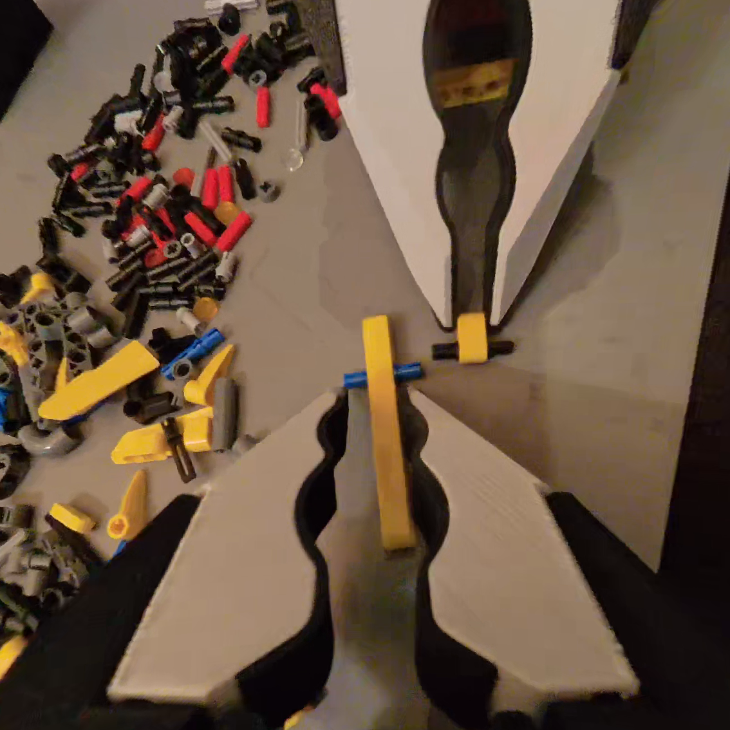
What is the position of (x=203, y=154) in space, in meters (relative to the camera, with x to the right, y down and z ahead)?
(-0.063, -0.078, 0.220)

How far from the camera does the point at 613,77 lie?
12.8 cm

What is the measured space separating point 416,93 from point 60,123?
187 millimetres

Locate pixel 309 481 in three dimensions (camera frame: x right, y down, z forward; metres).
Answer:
(-0.011, 0.023, 0.096)

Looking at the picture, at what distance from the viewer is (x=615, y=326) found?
5.97 inches

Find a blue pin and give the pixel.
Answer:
(356,378)

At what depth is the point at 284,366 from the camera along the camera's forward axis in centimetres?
17.3

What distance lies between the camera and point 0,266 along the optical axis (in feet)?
0.73

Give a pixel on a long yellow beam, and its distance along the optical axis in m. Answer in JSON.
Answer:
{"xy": [385, 430], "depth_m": 0.145}

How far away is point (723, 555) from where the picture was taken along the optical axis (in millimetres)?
117

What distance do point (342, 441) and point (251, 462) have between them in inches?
1.14

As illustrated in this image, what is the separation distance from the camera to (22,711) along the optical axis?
56mm

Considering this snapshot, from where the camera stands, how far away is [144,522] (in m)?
0.16

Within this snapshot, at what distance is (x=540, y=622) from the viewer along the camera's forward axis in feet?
0.22

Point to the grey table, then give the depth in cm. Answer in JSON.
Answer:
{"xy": [597, 430], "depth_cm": 14.1}

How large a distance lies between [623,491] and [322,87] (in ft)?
0.58
